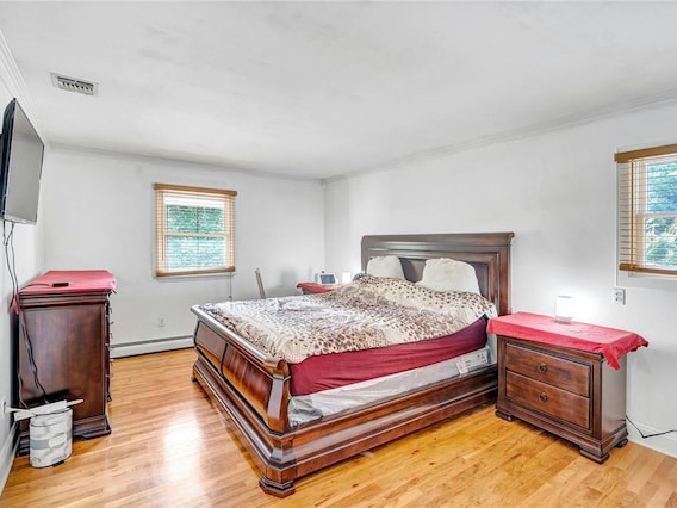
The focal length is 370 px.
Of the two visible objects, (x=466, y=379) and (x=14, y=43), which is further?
(x=466, y=379)

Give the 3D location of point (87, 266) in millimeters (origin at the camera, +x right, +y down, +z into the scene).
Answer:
(-2920, 146, 4430)

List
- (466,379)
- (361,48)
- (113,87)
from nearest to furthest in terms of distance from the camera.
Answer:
(361,48), (113,87), (466,379)

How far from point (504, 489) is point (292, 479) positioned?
1.22 meters

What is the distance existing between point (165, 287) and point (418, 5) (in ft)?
14.5

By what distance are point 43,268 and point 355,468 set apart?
3928mm

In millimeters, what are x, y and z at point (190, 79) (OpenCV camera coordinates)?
(-960, -1132, 2443)

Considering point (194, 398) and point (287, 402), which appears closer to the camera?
point (287, 402)

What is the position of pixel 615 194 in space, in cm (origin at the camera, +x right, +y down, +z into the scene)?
(209, -45, 274)

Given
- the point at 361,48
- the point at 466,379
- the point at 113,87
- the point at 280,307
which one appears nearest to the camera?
the point at 361,48

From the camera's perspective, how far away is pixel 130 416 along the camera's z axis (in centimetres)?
305

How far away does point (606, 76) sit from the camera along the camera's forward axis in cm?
225

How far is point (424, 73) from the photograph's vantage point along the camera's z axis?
7.50 feet

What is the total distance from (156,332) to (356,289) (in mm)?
2635

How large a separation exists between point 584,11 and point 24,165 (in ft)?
9.64

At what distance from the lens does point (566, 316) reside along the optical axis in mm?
2832

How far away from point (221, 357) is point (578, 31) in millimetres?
3147

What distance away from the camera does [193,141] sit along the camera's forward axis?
155 inches

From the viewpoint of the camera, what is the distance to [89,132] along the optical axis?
3715 millimetres

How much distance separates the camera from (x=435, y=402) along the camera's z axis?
2858 millimetres

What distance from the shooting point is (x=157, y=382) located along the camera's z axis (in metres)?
3.79

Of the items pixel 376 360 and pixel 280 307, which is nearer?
pixel 376 360

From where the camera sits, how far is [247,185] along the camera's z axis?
549 centimetres
